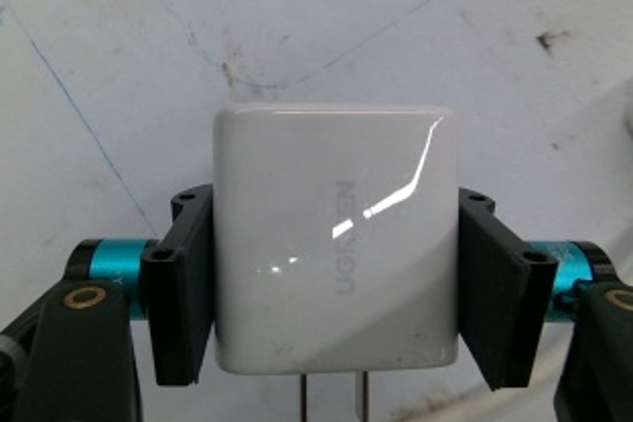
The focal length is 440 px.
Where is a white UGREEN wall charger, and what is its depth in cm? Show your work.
Position in the image: (337, 187)
Opposite edges: (335, 106), (335, 370)
Size in pixels = 370 - 106 = 264 px
Actual size ≈ 5.3 cm
Distance = focal length × actual size / size in pixels = 440 × 5.3 / 264 = 8.8 cm
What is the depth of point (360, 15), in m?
0.177
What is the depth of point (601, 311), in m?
0.067
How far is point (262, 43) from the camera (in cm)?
17.5
